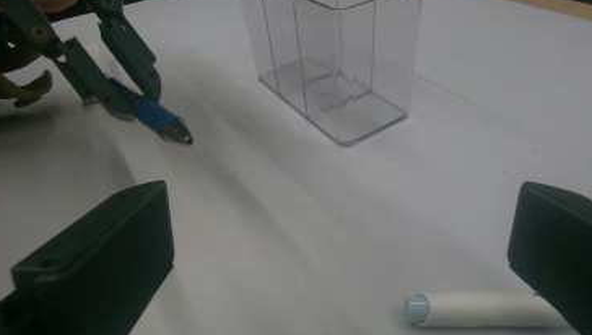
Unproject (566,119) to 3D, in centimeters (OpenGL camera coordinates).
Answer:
(17.6, 3.1, -22.5)

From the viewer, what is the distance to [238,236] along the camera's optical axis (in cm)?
18.5

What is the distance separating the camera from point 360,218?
0.185 m

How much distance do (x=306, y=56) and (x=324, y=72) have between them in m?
0.019

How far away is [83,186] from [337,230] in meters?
0.167

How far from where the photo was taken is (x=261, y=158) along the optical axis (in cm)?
22.9

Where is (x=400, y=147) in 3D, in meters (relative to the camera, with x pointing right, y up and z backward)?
(0.066, 0.013, -0.223)

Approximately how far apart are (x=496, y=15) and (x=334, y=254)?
0.327 metres

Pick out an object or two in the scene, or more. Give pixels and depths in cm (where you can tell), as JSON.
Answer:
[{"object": "white marker", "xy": [480, 311], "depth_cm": 13.2}, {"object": "clear plastic organiser box", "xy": [334, 44]}, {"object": "blue pen", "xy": [155, 117], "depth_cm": 15.2}]

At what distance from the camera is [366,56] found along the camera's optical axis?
193 millimetres

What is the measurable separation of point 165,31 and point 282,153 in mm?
284

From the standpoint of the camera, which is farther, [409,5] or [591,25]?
[591,25]

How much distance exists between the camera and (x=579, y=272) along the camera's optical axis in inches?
2.76

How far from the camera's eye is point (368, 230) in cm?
17.8

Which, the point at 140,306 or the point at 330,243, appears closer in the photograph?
the point at 140,306

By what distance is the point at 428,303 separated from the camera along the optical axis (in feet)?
0.443

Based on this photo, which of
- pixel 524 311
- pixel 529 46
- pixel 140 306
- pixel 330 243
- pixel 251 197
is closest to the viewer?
pixel 140 306

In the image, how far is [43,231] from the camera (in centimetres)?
20.3
